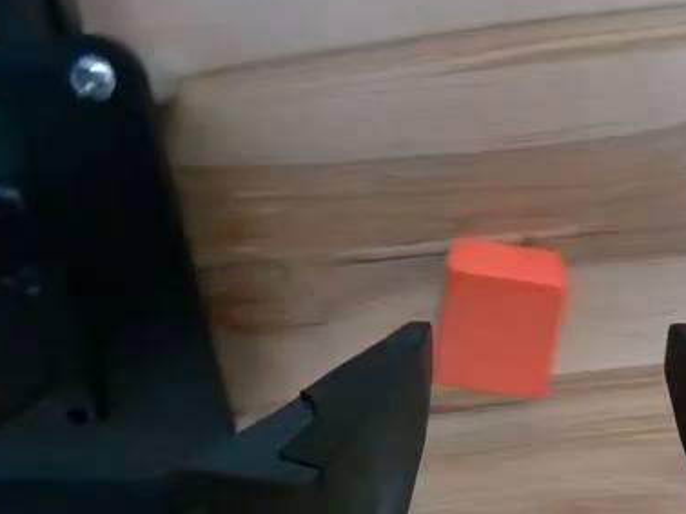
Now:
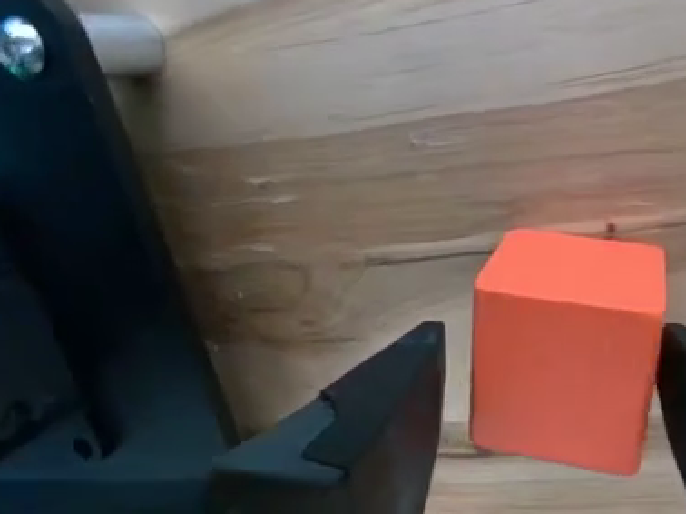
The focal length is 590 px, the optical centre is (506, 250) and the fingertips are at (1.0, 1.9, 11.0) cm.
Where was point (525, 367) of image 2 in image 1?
[482, 325]
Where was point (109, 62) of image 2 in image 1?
[156, 95]
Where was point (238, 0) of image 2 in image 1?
[250, 59]
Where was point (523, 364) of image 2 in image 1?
[481, 322]
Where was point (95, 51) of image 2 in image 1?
[151, 86]
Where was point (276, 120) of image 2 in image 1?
[280, 149]
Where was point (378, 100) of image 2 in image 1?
[364, 141]
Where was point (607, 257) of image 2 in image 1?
[527, 256]
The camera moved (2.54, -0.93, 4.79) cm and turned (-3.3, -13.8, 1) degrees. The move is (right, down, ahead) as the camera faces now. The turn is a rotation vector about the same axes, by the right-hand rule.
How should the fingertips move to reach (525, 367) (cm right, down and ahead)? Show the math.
Match in image 1: (482, 325)
Lens distortion: small
With the camera's turn undone = (482, 325) rotated by (3.3, 13.8, -1) degrees = (627, 291)
Disparity in x = 627 - 525 = 102 px
Pixels from centre = 627 - 506 = 121 px
Depth = (focal length * move right - pixels from centre * move ahead) / disparity = (590 * 2.54 - 121 * 4.79) / 102 = (1498.6 - 579.59) / 102 = 919.01 / 102 = 9.0 cm
Right of the camera = (x - centre x) * depth / focal length = (525 - 506) * 9.0 / 590 = 0.3 cm
Down from the camera = (y - centre y) * depth / focal length = (367 - 250) * 9.0 / 590 = 1.8 cm
Offset = (right, down, depth) - fingertips = (0.3, 1.8, 9.0) - (1.0, 1.9, 11.0) = (-0.7, -0.1, -2.0) cm
Between the fingers? yes
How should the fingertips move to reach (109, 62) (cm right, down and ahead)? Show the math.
Match in image 1: (156, 95)
Lens distortion: small
With the camera's turn undone = (156, 95) rotated by (3.3, 13.8, -1) degrees = (321, 80)
Disparity in x = 321 - 109 = 212 px
Pixels from centre = 321 - 506 = -185 px
Depth = (focal length * move right - pixels from centre * move ahead) / disparity = (590 * 2.54 - (-185) * 4.79) / 212 = (1498.6 - (-886.15)) / 212 = 2384.75 / 212 = 11.2 cm
Right of the camera = (x - centre x) * depth / focal length = (109 - 506) * 11.2 / 590 = -7.5 cm
Down from the camera = (y - centre y) * depth / focal length = (62 - 250) * 11.2 / 590 = -3.6 cm
Offset = (right, down, depth) - fingertips = (-7.5, -3.6, 11.2) - (1.0, 1.9, 11.0) = (-8.5, -5.5, 0.2) cm
Between the fingers? no
